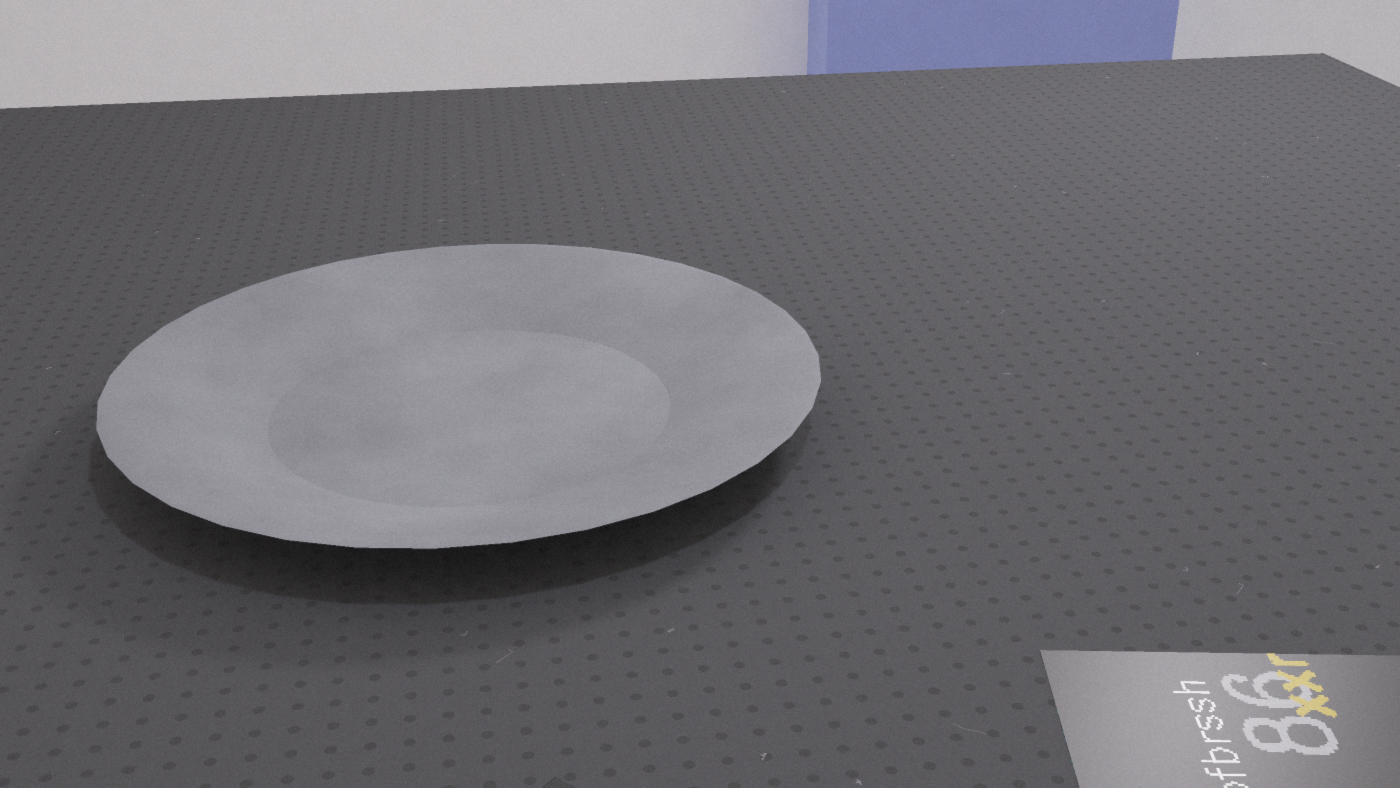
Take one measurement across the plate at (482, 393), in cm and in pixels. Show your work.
True size ~ 20.9 cm
Endpoints: (97, 424), (819, 367)
Size in the image = sqrt((819 - 97)**2 + (424 - 367)**2) = 724 px
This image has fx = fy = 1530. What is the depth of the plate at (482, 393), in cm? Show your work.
Depth = focal length * true size / size in the image = 1530 * 20.9 / 724 = 44.2 cm
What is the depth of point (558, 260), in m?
0.55
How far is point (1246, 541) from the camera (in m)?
0.41
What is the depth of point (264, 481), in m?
0.42
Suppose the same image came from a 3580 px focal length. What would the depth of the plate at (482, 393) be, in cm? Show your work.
Depth = focal length * true size / size in the image = 3580 * 20.9 / 724 = 103.3 cm
